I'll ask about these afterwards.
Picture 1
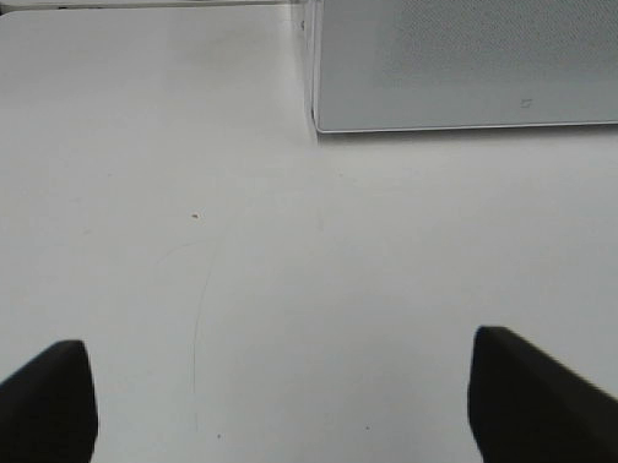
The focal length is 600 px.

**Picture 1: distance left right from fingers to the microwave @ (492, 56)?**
Right by 16.9 cm.

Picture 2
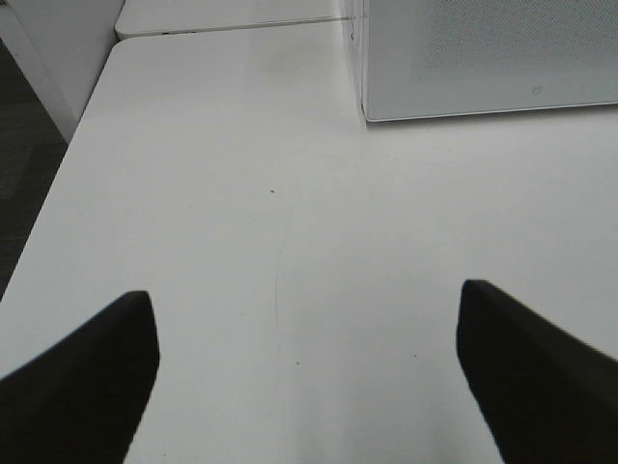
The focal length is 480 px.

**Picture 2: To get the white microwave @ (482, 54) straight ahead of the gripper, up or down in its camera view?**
Up.

